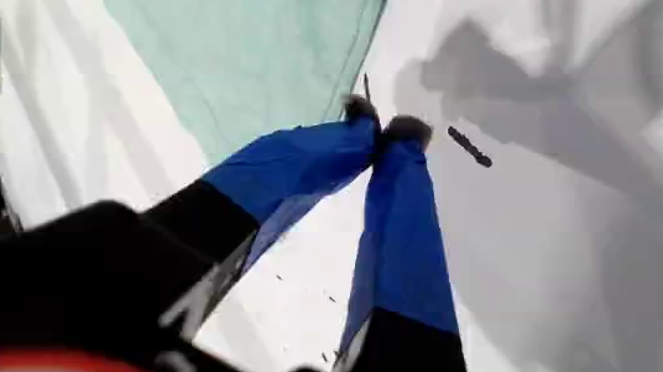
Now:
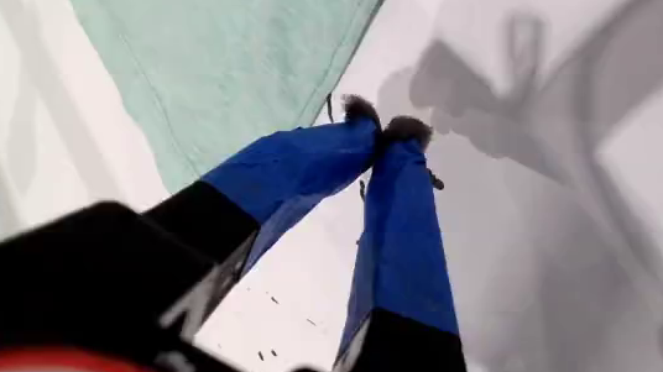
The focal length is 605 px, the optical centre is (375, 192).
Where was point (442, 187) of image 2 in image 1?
[489, 164]
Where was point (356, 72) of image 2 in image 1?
[385, 52]
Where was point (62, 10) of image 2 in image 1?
[114, 39]
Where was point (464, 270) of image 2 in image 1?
[517, 249]
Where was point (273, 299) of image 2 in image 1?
[329, 301]
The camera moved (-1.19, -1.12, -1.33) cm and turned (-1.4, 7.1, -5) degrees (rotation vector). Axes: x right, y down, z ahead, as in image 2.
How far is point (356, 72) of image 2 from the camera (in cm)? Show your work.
In image 1: (385, 52)
Lens distortion: small
With the camera's turn undone = (385, 52) rotated by (1.4, -7.1, 5) degrees = (323, 34)
Shift in y = 34 − 72 = -38 px
Pixels from centre = 34 − 192 = -158 px
Depth = (focal length × move down − pixels from centre × move ahead) / shift = (605 × (-1.12) − (-158) × (-1.33)) / (-38) = (-677.6 − 210.14) / (-38) = -887.74 / (-38) = 23.4 cm
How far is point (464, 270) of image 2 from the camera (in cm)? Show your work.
In image 1: (517, 249)
Lens distortion: small
With the camera's turn undone = (517, 249) rotated by (1.4, -7.1, 5) degrees = (435, 242)
Shift in x = 435 − 464 = -29 px
Pixels from centre = 435 − 375 = 60 px
Depth = (focal length × move right − pixels from centre × move ahead) / shift = (605 × (-1.19) − 60 × (-1.33)) / (-29) = (-719.95 − (-79.8)) / (-29) = -640.15 / (-29) = 22.1 cm
